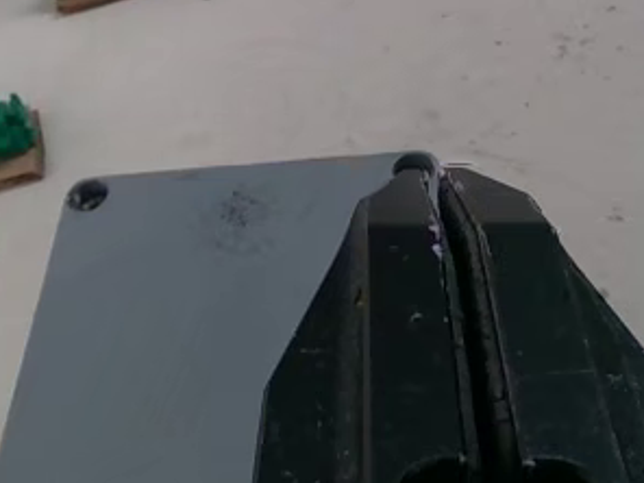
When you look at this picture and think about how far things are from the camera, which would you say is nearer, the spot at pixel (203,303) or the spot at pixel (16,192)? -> spot at pixel (203,303)
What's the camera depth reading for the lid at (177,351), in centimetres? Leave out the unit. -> 14.0
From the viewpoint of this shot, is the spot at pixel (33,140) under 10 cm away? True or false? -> false
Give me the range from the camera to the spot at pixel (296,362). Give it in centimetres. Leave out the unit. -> 6.8
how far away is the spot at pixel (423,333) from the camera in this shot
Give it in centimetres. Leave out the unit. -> 6.7
